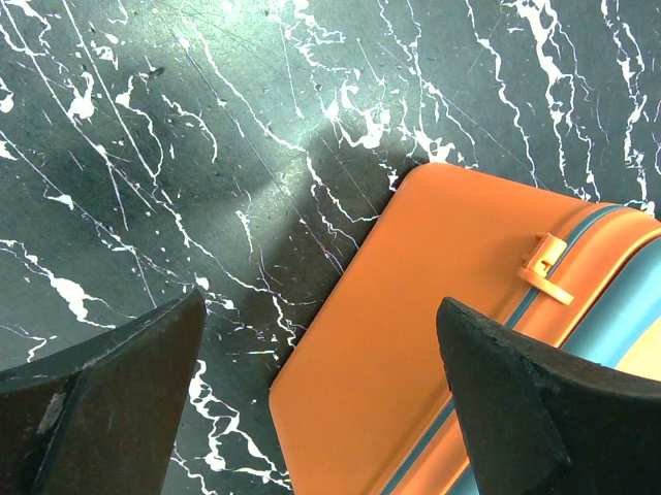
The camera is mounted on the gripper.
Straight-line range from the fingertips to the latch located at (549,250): 0.088m.
